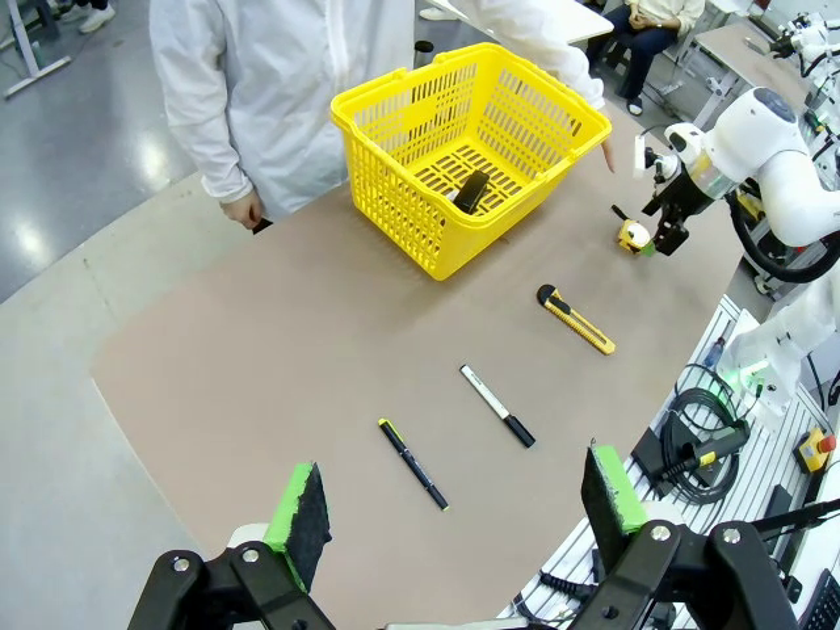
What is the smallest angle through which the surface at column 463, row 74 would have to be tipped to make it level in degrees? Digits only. 84
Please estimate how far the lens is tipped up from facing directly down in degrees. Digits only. 30
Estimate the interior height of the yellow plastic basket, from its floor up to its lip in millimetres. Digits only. 183
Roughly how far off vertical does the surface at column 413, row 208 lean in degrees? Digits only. 8
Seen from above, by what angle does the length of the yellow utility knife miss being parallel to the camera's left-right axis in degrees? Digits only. 43
